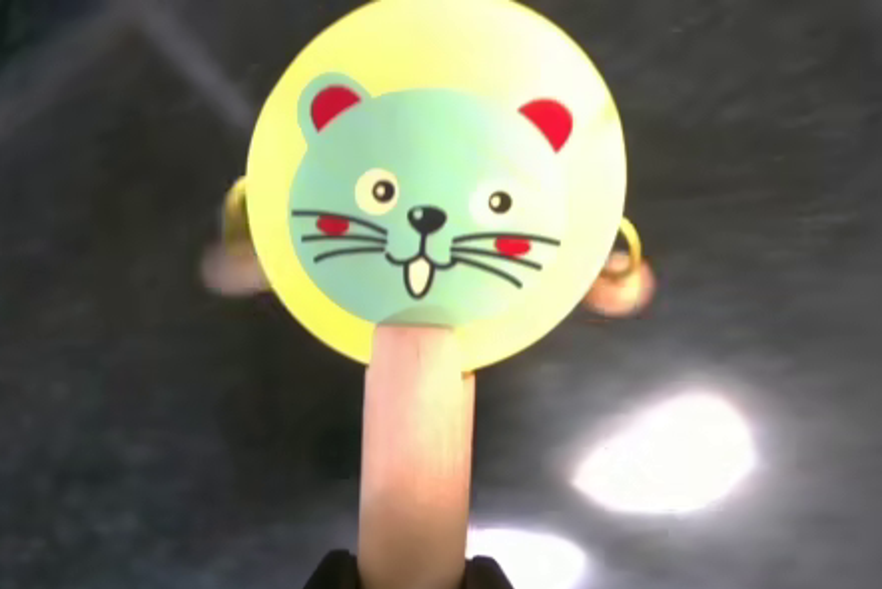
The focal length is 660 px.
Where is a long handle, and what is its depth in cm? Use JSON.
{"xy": [420, 392], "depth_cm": 8.8}
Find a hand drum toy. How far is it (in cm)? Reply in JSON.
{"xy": [428, 192], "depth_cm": 8.7}
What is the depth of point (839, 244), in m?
0.182
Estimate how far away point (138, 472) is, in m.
0.194
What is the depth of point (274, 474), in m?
0.192
